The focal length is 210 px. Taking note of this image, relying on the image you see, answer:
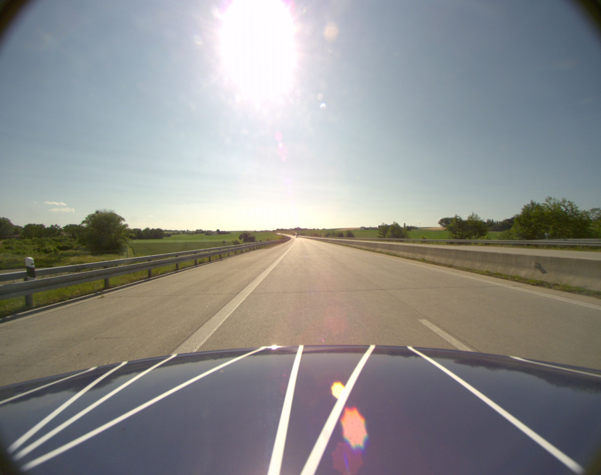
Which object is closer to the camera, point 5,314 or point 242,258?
point 5,314

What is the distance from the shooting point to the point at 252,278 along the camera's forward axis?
8.68 m

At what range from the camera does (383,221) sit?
62.6m

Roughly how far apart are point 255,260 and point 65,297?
1044 centimetres

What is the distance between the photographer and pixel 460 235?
3239cm

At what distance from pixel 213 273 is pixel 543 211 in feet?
102

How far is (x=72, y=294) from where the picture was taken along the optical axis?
6622mm

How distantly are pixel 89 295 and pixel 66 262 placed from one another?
273 feet

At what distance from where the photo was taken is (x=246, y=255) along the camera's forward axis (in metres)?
21.0

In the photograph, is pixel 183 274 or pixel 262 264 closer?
pixel 183 274

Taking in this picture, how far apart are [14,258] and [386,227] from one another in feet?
371

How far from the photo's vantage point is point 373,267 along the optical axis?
1063cm

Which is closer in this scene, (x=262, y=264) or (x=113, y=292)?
(x=113, y=292)

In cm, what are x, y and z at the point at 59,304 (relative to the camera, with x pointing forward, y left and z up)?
(561, 643, -173)

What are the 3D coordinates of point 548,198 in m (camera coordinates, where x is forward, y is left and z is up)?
(21.66, -25.28, 4.21)

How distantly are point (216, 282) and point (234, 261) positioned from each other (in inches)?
282

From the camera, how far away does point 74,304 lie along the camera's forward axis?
582 cm

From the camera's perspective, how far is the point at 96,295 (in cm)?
664

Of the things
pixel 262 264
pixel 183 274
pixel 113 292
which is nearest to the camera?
pixel 113 292

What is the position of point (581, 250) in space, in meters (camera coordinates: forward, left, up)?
(15.59, -20.66, -0.77)

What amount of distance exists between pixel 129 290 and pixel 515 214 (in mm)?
35101

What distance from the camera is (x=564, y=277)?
549 centimetres

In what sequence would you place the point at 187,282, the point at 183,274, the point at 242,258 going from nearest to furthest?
the point at 187,282 → the point at 183,274 → the point at 242,258
